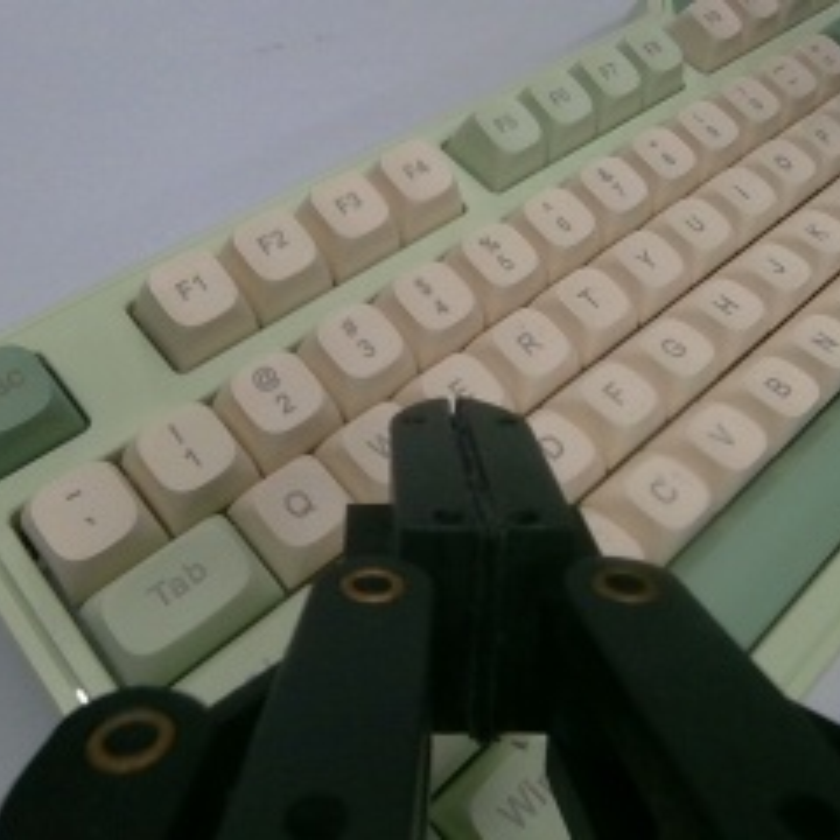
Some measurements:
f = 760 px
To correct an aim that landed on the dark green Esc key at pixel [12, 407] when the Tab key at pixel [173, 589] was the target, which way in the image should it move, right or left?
Right

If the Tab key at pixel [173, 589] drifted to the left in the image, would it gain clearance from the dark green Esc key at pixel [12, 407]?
No

